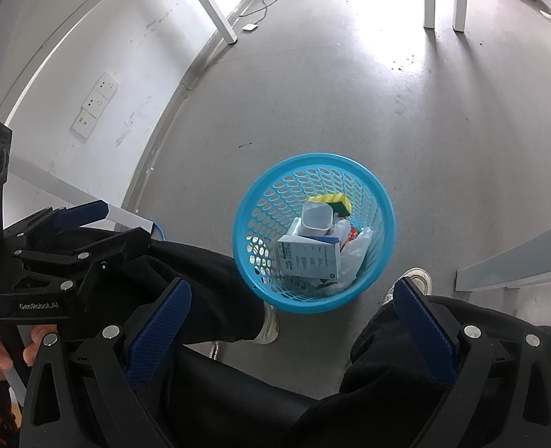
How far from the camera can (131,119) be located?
80.7 centimetres

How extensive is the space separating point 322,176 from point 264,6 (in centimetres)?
144.2

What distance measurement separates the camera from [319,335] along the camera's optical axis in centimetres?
53.2

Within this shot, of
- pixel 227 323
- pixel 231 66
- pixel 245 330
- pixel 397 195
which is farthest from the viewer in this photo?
pixel 231 66

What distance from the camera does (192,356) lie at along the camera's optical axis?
0.770 feet

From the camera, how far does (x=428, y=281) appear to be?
0.45 metres

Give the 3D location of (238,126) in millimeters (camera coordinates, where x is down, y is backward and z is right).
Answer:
(-338, -828, -134)

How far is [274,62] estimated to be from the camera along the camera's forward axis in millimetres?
889

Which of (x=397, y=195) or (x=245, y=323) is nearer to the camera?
(x=245, y=323)

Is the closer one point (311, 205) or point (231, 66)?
point (311, 205)

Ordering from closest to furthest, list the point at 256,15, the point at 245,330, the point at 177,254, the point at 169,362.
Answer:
the point at 169,362 < the point at 177,254 < the point at 245,330 < the point at 256,15

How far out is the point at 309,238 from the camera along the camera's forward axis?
1.482ft

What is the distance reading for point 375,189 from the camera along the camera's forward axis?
36.2 centimetres

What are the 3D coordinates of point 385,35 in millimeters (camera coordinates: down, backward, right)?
(-767, -745, 434)

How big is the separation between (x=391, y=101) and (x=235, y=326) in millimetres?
736

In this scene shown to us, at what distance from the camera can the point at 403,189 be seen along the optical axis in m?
0.56

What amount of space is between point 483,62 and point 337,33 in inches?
24.65

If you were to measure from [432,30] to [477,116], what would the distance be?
20.37 inches

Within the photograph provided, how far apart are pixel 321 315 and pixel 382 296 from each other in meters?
0.14

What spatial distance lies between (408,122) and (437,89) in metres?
0.20

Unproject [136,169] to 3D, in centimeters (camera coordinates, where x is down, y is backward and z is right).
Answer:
(-21.1, -88.6, -56.0)

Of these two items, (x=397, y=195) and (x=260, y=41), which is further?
(x=260, y=41)

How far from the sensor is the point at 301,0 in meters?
1.04
